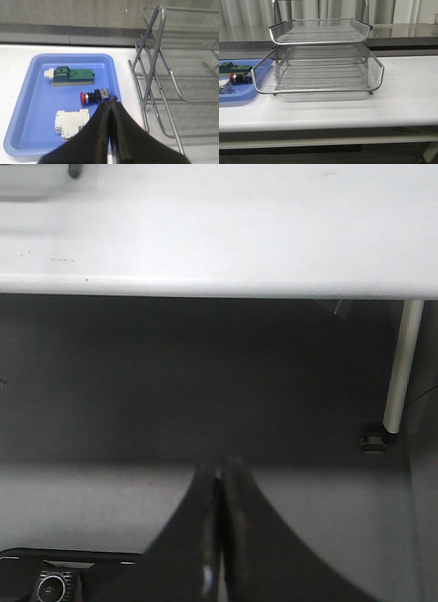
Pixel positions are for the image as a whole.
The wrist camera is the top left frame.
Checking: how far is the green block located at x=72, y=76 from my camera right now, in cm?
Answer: It's roughly 49.0 centimeters from the lens.
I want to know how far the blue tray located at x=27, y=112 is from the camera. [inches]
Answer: The blue tray located at x=27, y=112 sits about 16.8 inches away.
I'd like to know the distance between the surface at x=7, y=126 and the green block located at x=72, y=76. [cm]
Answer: They're about 19.8 centimeters apart.
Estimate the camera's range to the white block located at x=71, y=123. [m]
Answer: Around 0.381 meters.
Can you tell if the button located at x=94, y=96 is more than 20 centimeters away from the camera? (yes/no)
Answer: Yes
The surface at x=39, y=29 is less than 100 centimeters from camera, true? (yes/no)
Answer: Yes
